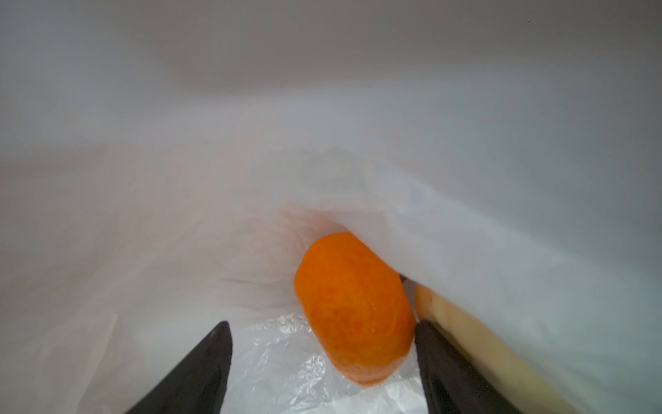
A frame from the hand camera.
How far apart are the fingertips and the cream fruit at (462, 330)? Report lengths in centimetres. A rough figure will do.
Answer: 5 centimetres, roughly.
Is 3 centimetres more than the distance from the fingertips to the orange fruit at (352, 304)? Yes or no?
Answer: Yes.
